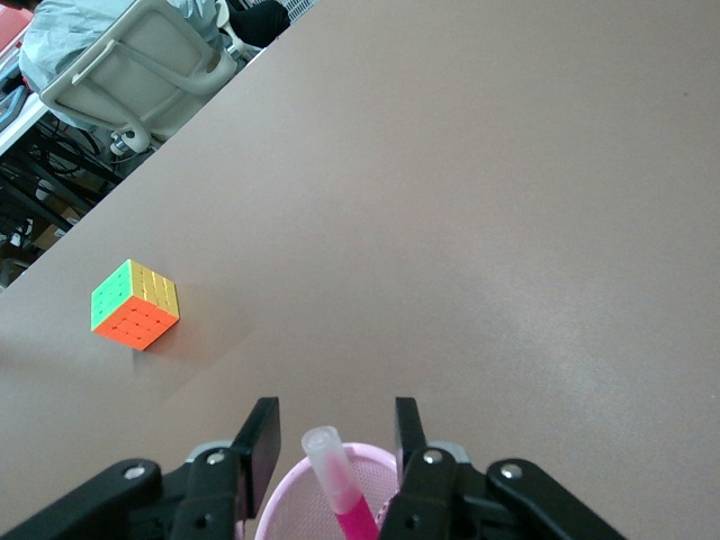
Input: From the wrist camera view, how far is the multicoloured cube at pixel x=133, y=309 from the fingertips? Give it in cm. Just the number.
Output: 34.7
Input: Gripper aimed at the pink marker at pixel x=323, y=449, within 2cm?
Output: yes
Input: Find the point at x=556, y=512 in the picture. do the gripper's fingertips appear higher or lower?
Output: higher
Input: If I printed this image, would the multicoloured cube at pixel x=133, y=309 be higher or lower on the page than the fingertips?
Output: higher
